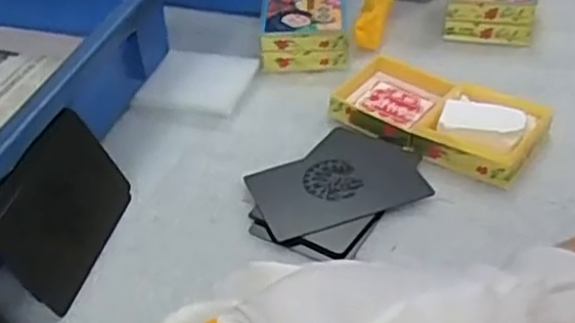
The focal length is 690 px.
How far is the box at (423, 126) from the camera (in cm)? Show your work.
Opposite edges: (338, 86), (535, 152)
Physical size ≈ 11.7 cm
Size in pixels = √((535 - 338)² + (152 - 86)²) = 208 px
Depth = focal length · physical size / size in pixels = 690 · 11.7 / 208 = 38.8 cm
